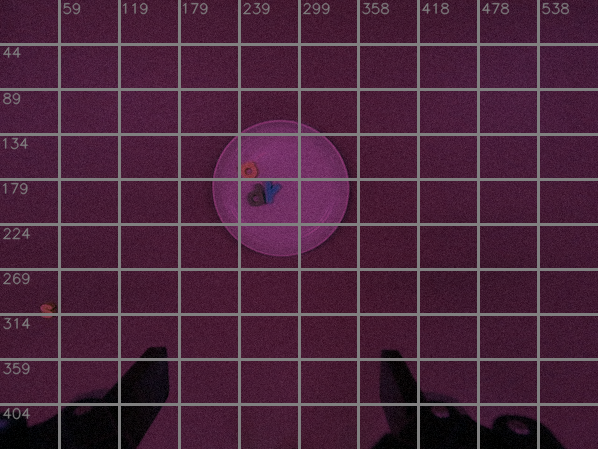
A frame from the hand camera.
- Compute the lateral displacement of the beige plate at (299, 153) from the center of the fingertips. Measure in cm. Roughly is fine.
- Right 1 centimeter
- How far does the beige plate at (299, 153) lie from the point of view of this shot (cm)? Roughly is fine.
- 53 centimeters
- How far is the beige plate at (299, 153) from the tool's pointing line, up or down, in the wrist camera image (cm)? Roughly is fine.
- Up 12 centimeters
